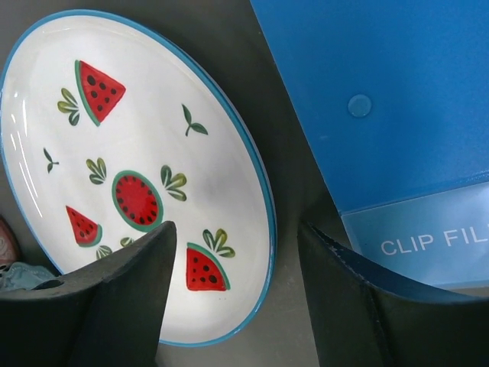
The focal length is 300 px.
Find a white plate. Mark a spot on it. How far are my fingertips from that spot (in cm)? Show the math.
Where the fingertips would meet: pixel (236, 226), depth ~ 14.9 cm
White plate: pixel (109, 108), depth ~ 16.8 cm
Ahead = object depth - fingertip depth = 16.8 - 14.9 = 1.9 cm
Right of the fingertips ~ -7.2 cm
Down from the fingertips ~ -6.4 cm
Straight-line distance = sqrt(ahead**2 + right**2 + down**2) = sqrt(1.9**2 + (-7.2)**2 + (-6.4)**2) = 9.8 cm
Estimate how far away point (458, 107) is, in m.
0.09
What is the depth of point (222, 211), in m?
0.16
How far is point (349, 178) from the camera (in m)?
0.12
